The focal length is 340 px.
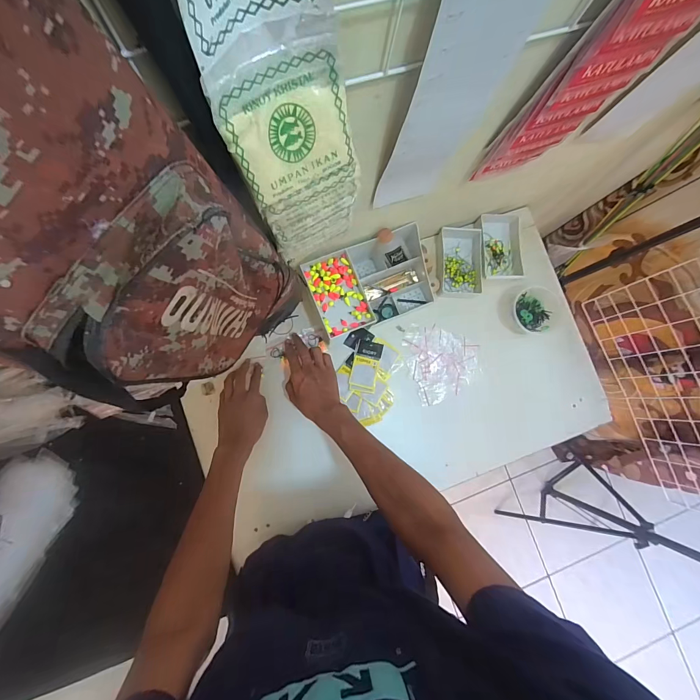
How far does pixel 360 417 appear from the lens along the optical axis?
661 mm

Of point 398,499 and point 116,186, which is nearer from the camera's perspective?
point 116,186

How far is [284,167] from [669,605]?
211.0 cm

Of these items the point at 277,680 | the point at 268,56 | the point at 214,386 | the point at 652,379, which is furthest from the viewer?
the point at 652,379

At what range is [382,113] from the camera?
0.333 metres

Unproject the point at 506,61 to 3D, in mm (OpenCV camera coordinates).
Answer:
(131, -241, 287)

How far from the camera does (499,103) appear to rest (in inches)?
15.35

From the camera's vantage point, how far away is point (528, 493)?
1394mm

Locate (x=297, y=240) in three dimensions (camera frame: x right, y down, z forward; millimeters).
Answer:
(-58, -121, 379)

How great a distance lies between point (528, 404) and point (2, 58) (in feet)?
2.561

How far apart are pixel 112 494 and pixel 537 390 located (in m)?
0.832

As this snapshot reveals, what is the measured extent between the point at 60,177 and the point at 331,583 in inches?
18.55

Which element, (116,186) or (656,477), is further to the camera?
(656,477)

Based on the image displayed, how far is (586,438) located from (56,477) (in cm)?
155.9

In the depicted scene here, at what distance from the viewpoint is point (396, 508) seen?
42.0 cm

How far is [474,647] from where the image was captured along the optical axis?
0.259m

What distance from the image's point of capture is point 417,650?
0.916 ft

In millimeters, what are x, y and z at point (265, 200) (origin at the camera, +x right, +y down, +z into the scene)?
(-69, -122, 280)

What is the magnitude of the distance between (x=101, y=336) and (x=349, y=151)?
23.0 centimetres

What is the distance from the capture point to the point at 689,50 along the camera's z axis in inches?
16.51

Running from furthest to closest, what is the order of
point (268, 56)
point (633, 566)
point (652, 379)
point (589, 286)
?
point (633, 566)
point (589, 286)
point (652, 379)
point (268, 56)

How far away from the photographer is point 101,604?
1.875ft

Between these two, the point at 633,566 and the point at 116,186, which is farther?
the point at 633,566
